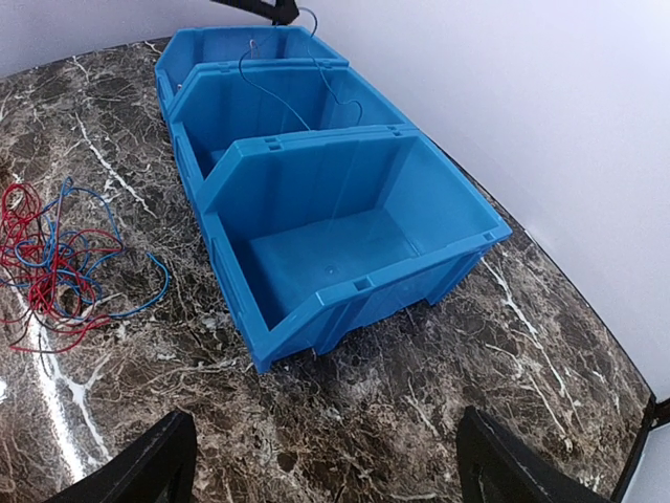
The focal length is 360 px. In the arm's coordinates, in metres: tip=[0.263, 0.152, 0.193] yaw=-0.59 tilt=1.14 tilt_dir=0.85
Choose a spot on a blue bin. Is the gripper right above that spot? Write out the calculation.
Blue bin: at (333, 230)
Spot straight below the gripper: (263, 471)
Gap right in the picture ~ 0.056 m
Gap up in the picture ~ 0.248 m
Picture right, in the arm's axes = (cos(yaw), sin(yaw)) = (cos(-0.59), sin(-0.59)) = (0.831, -0.556)
Picture up, in the arm's axes = (-sin(yaw), cos(yaw)) = (0.556, 0.831)
Move = gap right * picture right + gap up * picture up = 0.056 * (0.831, -0.556) + 0.248 * (0.556, 0.831) = (0.184, 0.175) m
Goal = tip + move = (0.263, 0.152) + (0.184, 0.175) = (0.447, 0.327) m
Distance to move = sqrt(0.184**2 + 0.175**2) = 0.254 m
Lined up (within 0.02 m)? 0.254 >= 0.02, so no
